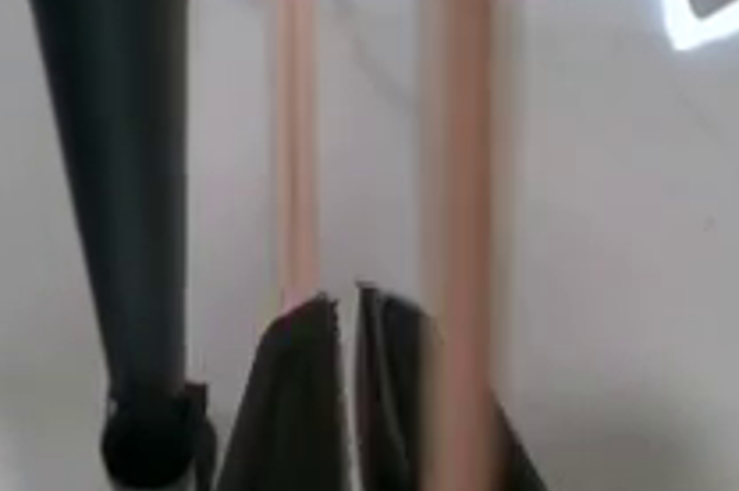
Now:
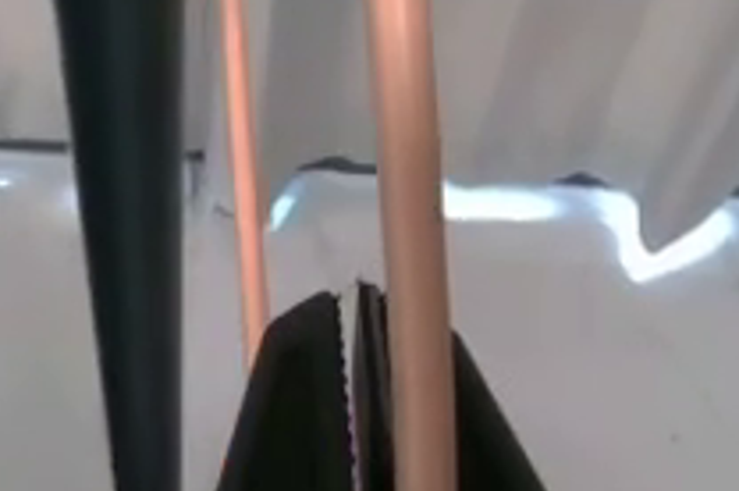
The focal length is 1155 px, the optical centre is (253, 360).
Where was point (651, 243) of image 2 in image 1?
[701, 7]
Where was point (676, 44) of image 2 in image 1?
out of view
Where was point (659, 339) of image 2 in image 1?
[701, 115]
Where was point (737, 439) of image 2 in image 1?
out of view
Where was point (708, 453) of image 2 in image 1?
out of view
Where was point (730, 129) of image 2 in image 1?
out of view
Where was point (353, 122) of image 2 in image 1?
out of view
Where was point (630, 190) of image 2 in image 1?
out of view
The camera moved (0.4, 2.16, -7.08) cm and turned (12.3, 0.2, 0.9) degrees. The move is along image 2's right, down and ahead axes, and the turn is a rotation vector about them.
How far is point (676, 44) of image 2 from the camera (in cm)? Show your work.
Same point in image 1: out of view, so can't triangulate
Depth by eye ≈ 114.4 cm
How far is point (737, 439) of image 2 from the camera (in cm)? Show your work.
Same point in image 1: out of view, so can't triangulate
Depth by eye ≈ 124.1 cm
